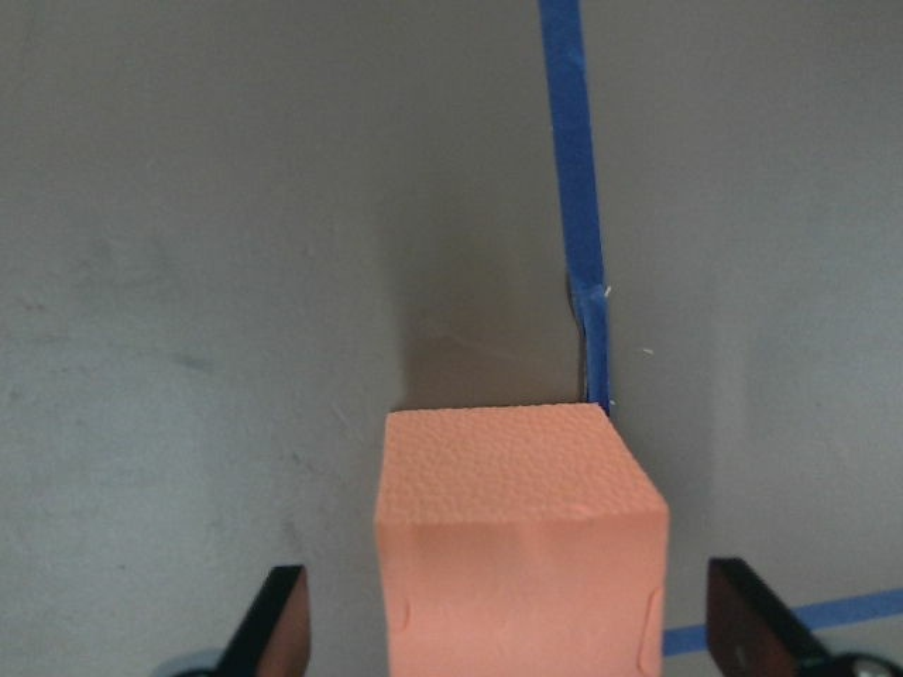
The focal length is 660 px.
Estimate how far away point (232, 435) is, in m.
0.182
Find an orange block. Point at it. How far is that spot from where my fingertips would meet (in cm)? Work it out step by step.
Where the fingertips would meet: pixel (503, 576), depth: about 16.0 cm
Orange block: pixel (522, 522), depth: about 12.7 cm
Forward = object depth - fingertip depth = 12.7 - 16.0 = -3.3 cm
Right of the fingertips: about 0.1 cm
Down from the fingertips: about -2.2 cm
Straight-line distance = sqrt(forward^2 + right^2 + down^2) = sqrt((-3.3)^2 + 0.1^2 + (-2.2)^2) = 4.0 cm
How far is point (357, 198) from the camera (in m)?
0.168
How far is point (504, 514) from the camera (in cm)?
12.9
